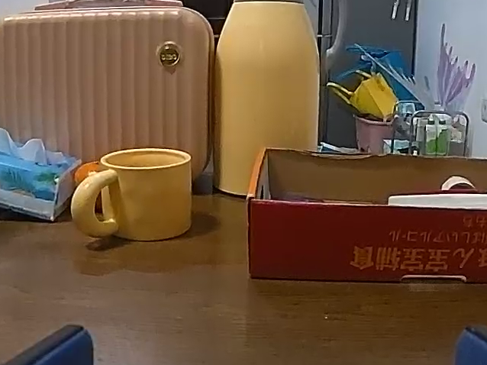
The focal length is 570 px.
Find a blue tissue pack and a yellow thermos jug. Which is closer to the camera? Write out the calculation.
Blue tissue pack: at (14, 173), depth ≈ 59.6 cm
Yellow thermos jug: at (270, 87), depth ≈ 70.9 cm
Comparison: 59.6 < 70.9
Answer: blue tissue pack
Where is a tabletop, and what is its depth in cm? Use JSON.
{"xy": [282, 314], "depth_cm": 43.0}
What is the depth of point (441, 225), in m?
0.47
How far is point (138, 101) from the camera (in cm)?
70.3
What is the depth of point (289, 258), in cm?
48.6
